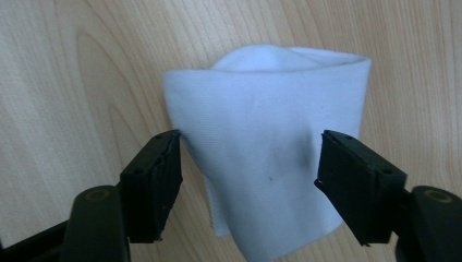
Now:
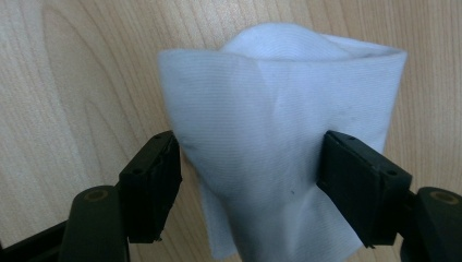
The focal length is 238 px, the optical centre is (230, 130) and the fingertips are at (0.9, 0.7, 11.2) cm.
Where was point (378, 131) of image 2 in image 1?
[352, 127]
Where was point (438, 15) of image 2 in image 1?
[394, 31]
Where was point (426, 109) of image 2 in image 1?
[392, 106]
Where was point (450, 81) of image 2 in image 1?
[409, 83]
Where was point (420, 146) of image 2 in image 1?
[390, 138]
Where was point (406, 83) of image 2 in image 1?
[374, 85]
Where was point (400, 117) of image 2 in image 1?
[371, 113]
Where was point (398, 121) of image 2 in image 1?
[370, 117]
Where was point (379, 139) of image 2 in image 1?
[354, 133]
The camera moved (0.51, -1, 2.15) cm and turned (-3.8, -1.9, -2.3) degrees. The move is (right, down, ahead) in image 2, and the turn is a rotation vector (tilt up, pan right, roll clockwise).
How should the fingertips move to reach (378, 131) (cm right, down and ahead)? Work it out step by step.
Same point in image 1: (352, 127)
Lens distortion: small
Corrected for the turn = (352, 127) rotated by (3.8, 1.9, 2.3) degrees = (363, 116)
Disparity in x = 363 - 378 = -15 px
Pixels from centre = 363 - 230 = 133 px
Depth = (focal length * move right - pixels from centre * move ahead) / disparity = (238 * 0.51 - 133 * 2.15) / (-15) = (121.38 - 285.95) / (-15) = -164.57 / (-15) = 11.0 cm
Right of the camera = (x - centre x) * depth / focal length = (378 - 230) * 11.0 / 238 = 6.8 cm
Down from the camera = (y - centre y) * depth / focal length = (131 - 130) * 11.0 / 238 = 0.0 cm
From the fingertips = (right, down, depth) - fingertips = (6.8, 0.0, 11.0) - (0.9, 0.7, 11.2) = (5.9, -0.7, -0.2) cm
Between the fingers? no
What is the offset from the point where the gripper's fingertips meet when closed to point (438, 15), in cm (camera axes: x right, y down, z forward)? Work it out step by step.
Same point in image 1: (394, 31)
Lens distortion: small
Corrected for the turn = (394, 31) rotated by (3.8, 1.9, 2.3) degrees = (416, 16)
Disparity in x = 416 - 438 = -22 px
Pixels from centre = 416 - 230 = 186 px
Depth = (focal length * move right - pixels from centre * move ahead) / disparity = (238 * 0.51 - 186 * 2.15) / (-22) = (121.38 - 399.9) / (-22) = -278.52 / (-22) = 12.7 cm
Right of the camera = (x - centre x) * depth / focal length = (438 - 230) * 12.7 / 238 = 11.1 cm
Down from the camera = (y - centre y) * depth / focal length = (15 - 130) * 12.7 / 238 = -6.1 cm
From the fingertips = (right, down, depth) - fingertips = (11.1, -6.1, 12.7) - (0.9, 0.7, 11.2) = (10.2, -6.8, 1.5) cm
Between the fingers? no
